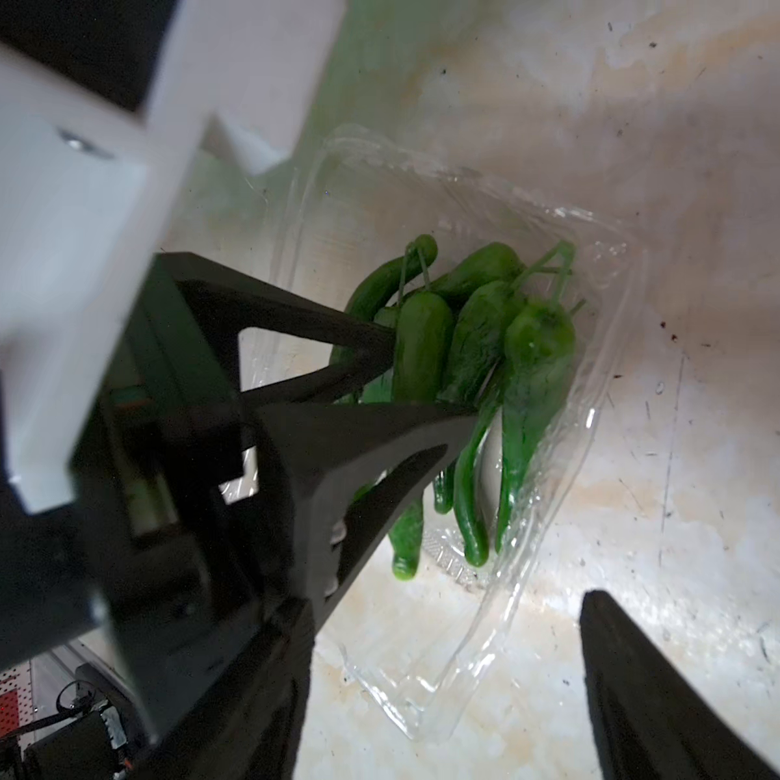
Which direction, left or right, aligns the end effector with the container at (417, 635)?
Going by the photo, left.

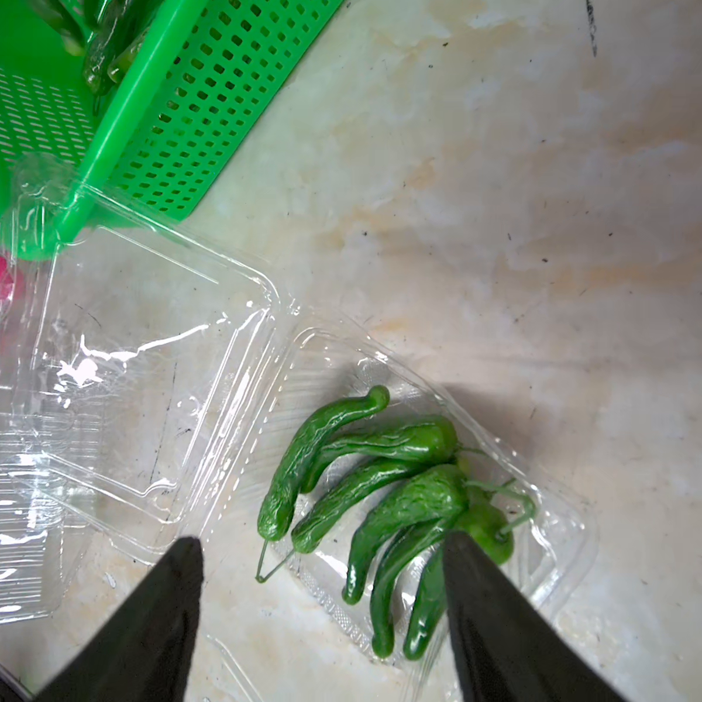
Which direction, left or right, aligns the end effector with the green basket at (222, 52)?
Going by the photo, left.

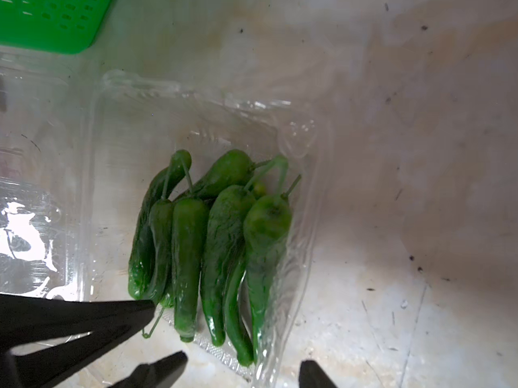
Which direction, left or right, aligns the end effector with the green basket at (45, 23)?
Going by the photo, left.

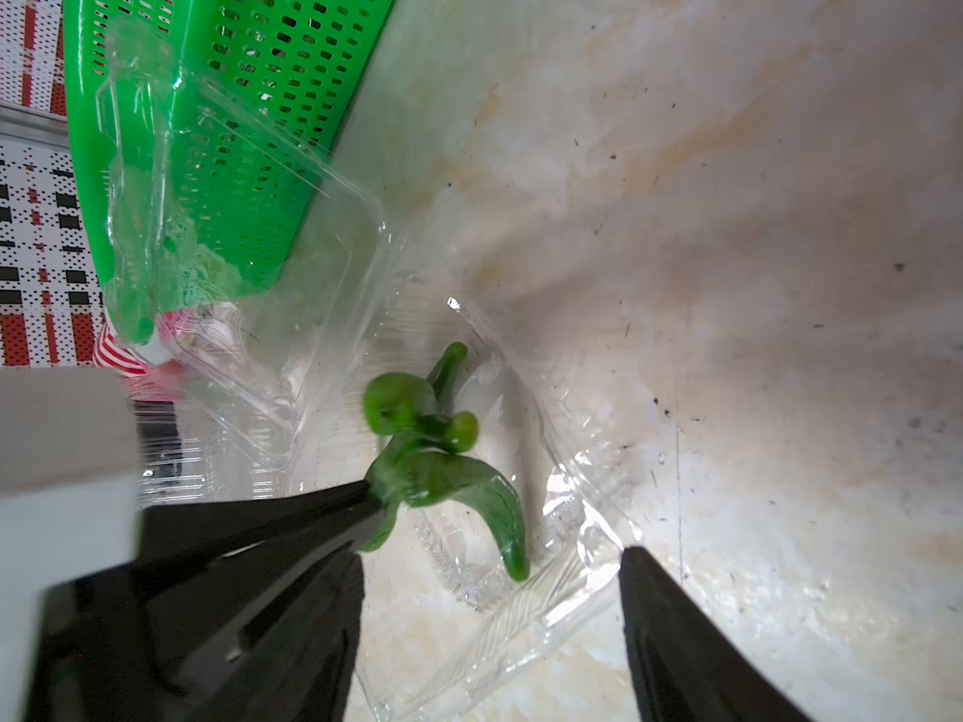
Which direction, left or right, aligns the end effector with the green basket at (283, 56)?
Going by the photo, left.

